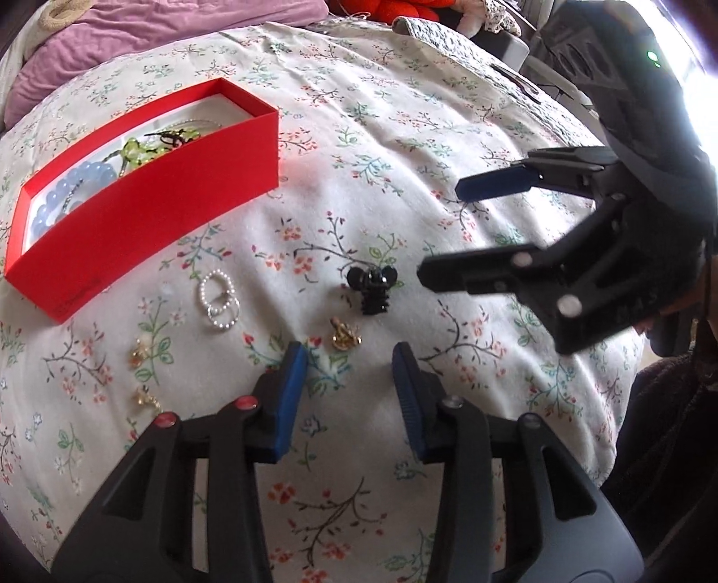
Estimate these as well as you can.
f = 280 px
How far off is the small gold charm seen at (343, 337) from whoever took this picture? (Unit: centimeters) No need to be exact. 13 centimeters.
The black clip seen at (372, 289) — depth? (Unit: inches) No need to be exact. 5 inches.
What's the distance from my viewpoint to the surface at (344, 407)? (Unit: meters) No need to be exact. 0.11 meters.
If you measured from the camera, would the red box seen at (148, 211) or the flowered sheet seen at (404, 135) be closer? The red box.
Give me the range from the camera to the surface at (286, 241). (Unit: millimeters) 146 millimeters.
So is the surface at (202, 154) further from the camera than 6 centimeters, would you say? Yes.
